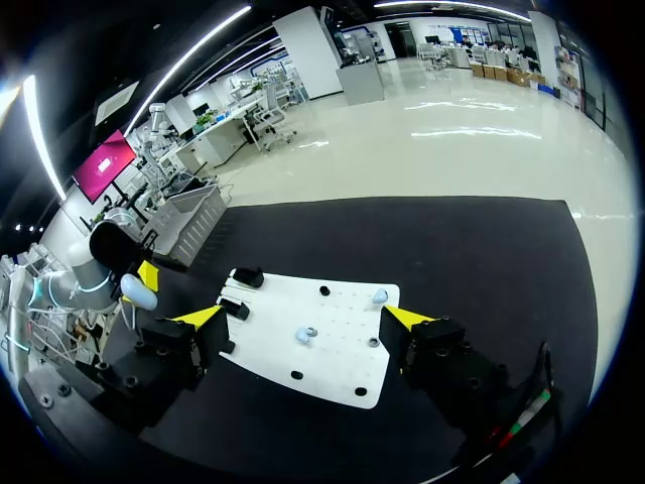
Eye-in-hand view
[request] how far away is the board at column 333, row 369 from point column 432, row 146
In m, please. Leave out the unit.
[reply] 2.14
[request] Depth ordering question: point column 181, row 275 in front of the board at column 333, row 369 relative to the camera?
[reply] No.
[request] Which of these two is further from the camera: point column 296, row 98, point column 437, row 249?
[reply] point column 296, row 98
